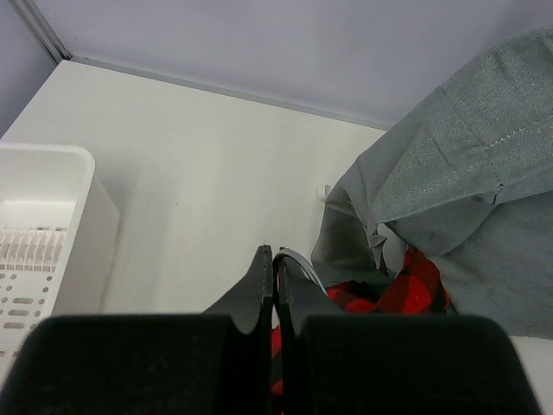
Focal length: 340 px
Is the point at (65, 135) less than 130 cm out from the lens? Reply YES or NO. YES.
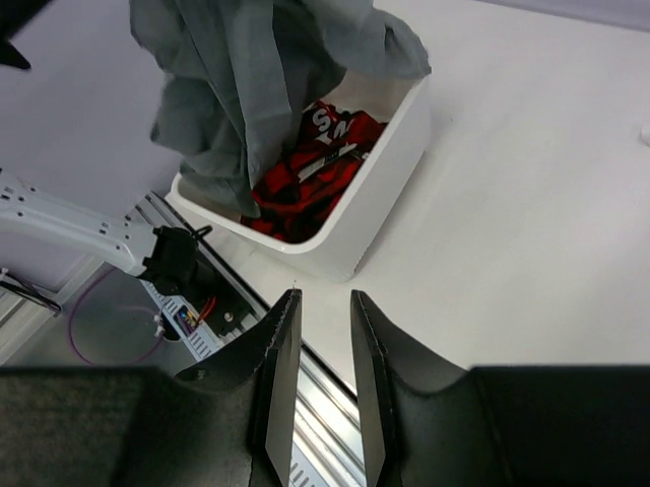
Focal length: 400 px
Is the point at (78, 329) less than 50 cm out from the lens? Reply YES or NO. NO.
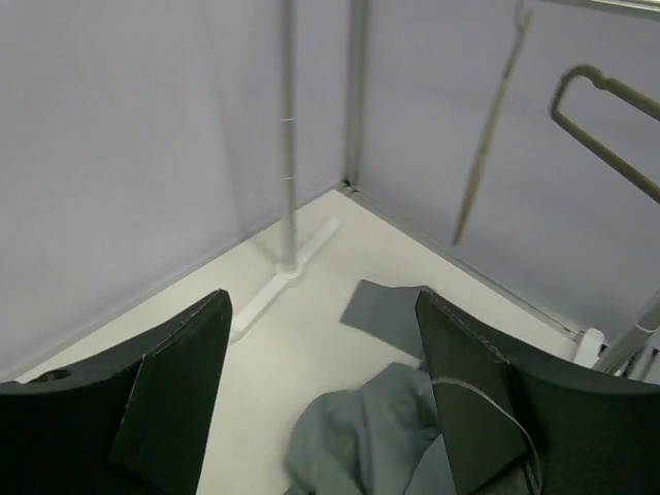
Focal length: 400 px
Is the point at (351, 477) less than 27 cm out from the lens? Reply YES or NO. NO.
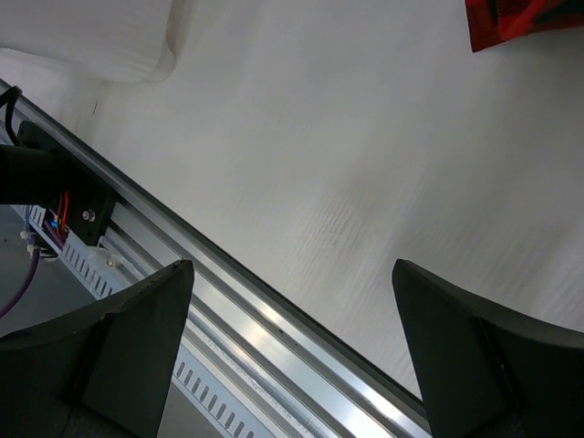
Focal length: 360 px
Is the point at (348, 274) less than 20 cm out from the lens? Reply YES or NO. NO.
